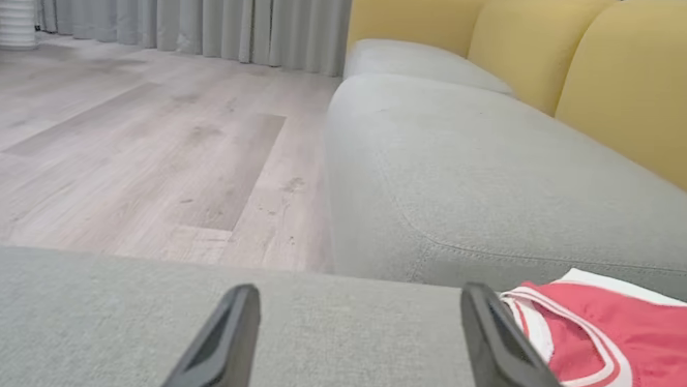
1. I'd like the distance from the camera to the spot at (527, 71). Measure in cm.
Approx. 179.9 centimeters
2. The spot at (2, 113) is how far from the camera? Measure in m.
Approx. 1.814 meters
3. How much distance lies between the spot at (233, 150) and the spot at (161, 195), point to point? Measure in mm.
Approx. 472 millimeters
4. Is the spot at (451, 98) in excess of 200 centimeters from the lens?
No
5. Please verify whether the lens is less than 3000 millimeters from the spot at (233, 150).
Yes
